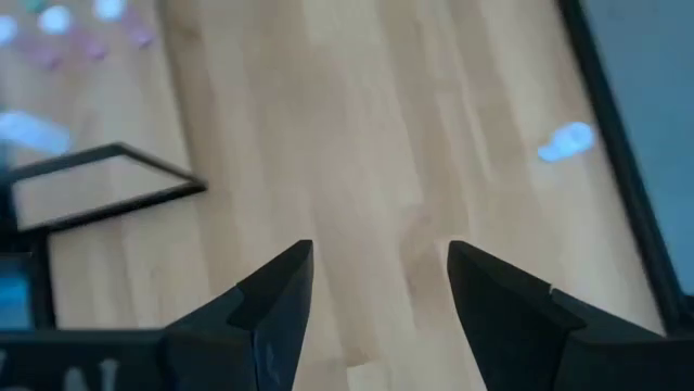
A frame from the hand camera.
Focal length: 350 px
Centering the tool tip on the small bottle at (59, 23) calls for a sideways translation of 12.0 in to the left.
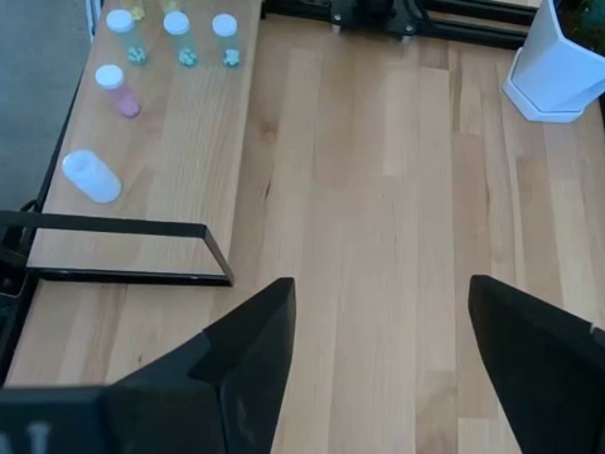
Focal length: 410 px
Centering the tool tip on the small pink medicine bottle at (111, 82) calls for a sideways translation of 10.0 in to the left.
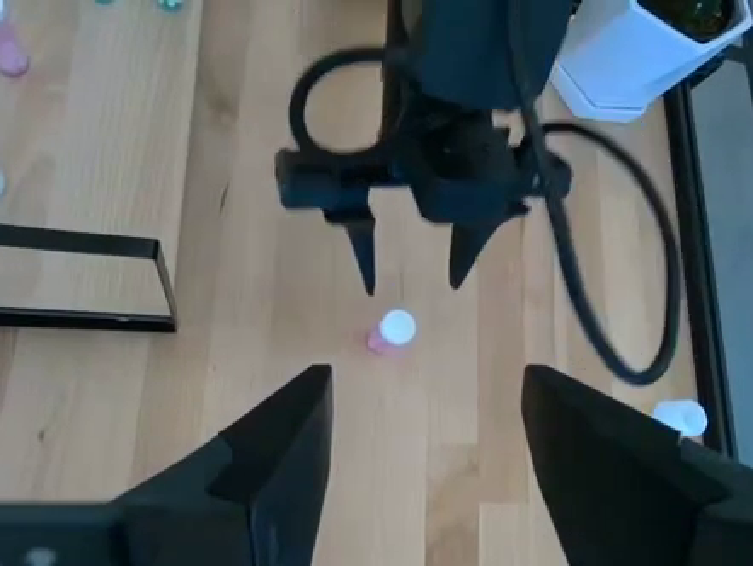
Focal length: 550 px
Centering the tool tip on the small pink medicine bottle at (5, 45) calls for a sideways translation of 10.6 in to the left.
